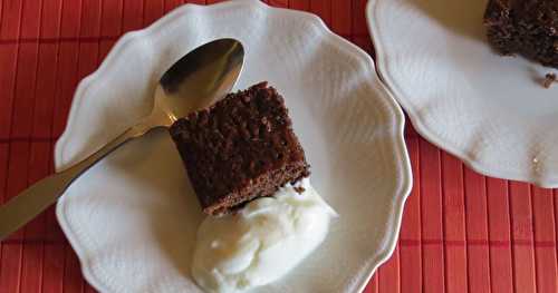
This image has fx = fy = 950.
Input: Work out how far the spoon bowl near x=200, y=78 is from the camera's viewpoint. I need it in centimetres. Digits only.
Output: 47.3
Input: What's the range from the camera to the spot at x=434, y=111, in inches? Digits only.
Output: 18.6
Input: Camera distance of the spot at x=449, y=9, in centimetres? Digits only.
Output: 49.1
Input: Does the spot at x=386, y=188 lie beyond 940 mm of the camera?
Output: No.
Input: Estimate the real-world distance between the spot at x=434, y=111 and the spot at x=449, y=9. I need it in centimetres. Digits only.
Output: 5.8
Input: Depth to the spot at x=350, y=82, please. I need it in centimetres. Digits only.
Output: 47.2
